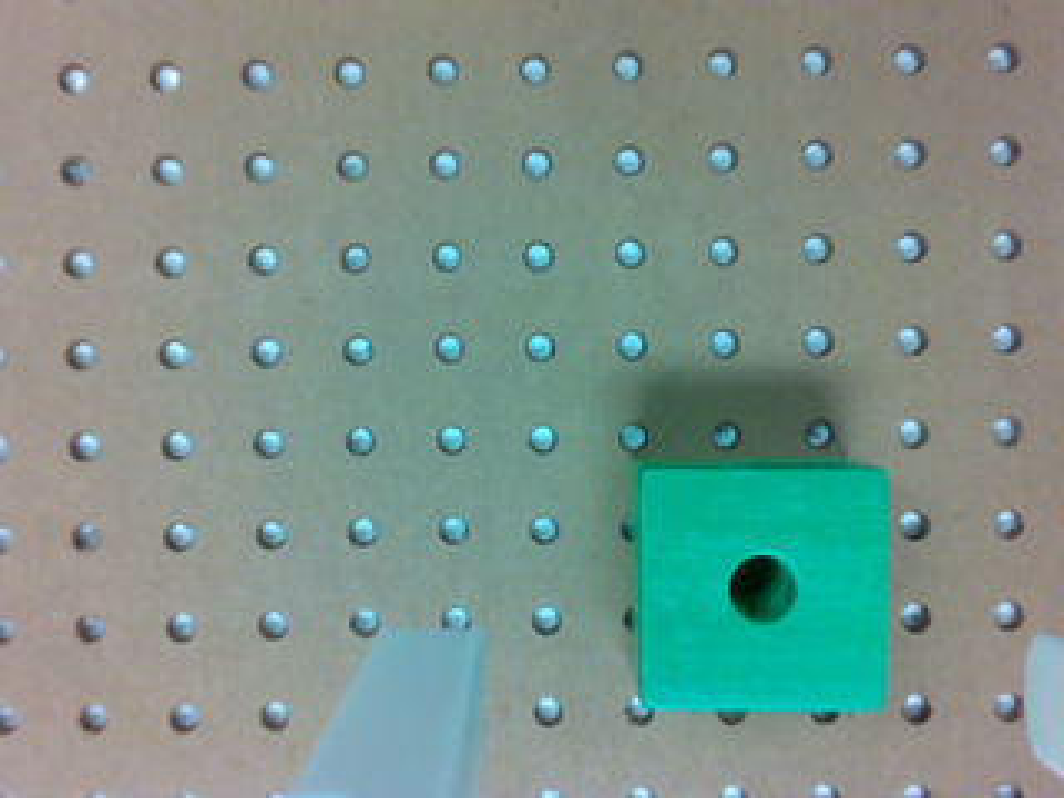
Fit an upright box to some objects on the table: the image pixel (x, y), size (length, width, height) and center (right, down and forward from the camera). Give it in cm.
- green wooden block: [763, 586], [5.9, 5.9, 3.2], [5.5, 4.4, 25.7] cm

